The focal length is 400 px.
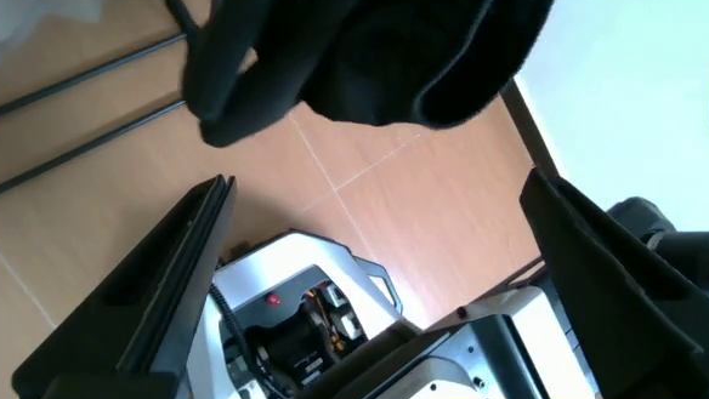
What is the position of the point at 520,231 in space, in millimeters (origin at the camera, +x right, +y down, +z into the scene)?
(665, 127, 1610)

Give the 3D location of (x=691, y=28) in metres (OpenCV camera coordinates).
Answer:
(0.896, -0.456, 1.069)

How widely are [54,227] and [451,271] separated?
122.6cm

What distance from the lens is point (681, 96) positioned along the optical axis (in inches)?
46.16

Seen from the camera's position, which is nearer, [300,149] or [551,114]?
[300,149]

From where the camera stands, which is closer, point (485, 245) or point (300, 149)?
point (300, 149)

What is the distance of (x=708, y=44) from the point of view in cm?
106.6

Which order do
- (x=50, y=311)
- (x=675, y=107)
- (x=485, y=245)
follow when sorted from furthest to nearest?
(x=485, y=245) > (x=675, y=107) > (x=50, y=311)

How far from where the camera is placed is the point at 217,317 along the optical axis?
878 millimetres

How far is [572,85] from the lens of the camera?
1407 millimetres

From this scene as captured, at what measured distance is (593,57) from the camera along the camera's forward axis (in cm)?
129.9

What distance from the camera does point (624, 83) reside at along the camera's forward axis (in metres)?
1.272

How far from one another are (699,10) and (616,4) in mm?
198

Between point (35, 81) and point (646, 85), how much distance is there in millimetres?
1729

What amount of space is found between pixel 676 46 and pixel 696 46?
0.042 metres

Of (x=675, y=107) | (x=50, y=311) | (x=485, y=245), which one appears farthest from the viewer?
(x=485, y=245)

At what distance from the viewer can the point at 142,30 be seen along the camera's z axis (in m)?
1.108

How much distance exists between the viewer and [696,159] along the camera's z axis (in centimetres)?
123.2

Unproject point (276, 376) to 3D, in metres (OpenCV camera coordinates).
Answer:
(-0.191, 0.428, 0.950)

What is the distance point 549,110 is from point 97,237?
1.572 m

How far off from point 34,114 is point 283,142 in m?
0.646

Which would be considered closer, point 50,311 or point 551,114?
point 50,311

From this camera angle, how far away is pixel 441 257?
4.753ft
